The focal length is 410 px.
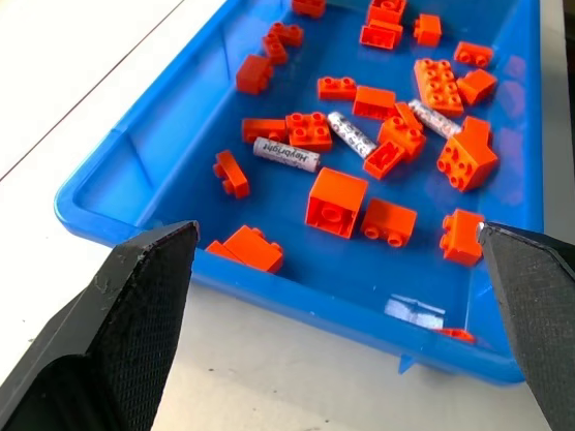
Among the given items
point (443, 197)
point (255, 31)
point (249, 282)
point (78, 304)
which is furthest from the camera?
point (255, 31)

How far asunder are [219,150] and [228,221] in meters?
0.06

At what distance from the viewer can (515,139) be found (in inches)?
9.82

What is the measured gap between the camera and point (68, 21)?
0.36 meters

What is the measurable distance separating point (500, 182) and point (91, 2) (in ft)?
1.26

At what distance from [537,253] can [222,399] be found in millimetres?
169

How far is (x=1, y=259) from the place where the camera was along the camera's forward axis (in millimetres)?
229

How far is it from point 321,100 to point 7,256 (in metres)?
0.23

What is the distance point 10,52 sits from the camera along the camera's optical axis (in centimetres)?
32.8

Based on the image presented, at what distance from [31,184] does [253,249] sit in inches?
5.93

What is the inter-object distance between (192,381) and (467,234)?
0.568 ft

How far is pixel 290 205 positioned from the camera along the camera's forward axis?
262mm

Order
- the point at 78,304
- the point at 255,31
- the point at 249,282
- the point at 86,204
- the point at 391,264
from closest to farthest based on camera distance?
1. the point at 78,304
2. the point at 249,282
3. the point at 86,204
4. the point at 391,264
5. the point at 255,31

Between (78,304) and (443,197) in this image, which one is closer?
(78,304)

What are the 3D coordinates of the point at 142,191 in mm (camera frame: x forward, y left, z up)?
(244, 86, 14)

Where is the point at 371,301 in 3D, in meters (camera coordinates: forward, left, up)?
(0.228, -0.047, -0.048)

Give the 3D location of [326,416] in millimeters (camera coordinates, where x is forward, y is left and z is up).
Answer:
(198, -19, -97)

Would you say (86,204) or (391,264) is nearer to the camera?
(86,204)

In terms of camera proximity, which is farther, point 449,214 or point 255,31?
point 255,31

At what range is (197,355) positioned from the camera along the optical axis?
21.3cm

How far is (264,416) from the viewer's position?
19.6cm

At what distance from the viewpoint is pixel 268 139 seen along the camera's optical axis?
0.28m

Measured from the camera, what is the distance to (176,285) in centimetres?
8.6
